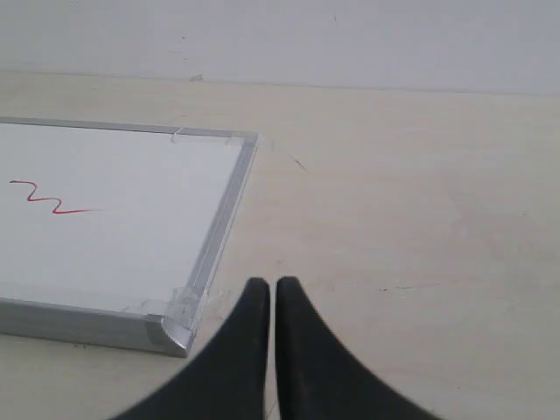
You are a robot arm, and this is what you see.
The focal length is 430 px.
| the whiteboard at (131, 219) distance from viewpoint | 0.409 meters. |
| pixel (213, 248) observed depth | 0.376 meters. |
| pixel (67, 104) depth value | 0.610 meters. |
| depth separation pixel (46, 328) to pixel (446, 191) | 0.139 meters. |
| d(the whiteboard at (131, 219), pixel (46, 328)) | 0.126 meters. |
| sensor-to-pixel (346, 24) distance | 0.603 meters. |
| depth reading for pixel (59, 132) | 0.541 meters. |
